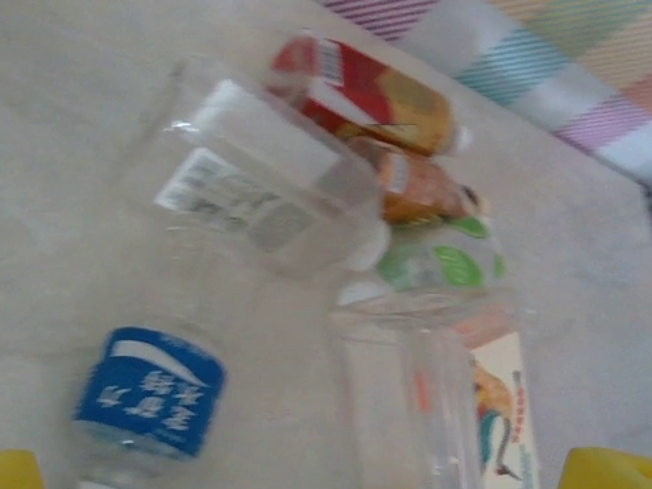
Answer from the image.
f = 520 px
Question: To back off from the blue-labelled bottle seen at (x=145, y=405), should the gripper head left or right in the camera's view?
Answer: right

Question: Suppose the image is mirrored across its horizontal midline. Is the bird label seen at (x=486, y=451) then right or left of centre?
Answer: right

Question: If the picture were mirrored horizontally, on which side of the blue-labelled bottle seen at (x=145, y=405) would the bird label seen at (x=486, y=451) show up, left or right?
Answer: left

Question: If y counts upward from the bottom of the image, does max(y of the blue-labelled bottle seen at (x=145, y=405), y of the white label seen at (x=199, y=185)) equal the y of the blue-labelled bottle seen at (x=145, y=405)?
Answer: no

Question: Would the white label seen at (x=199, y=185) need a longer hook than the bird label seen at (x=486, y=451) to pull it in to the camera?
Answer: yes

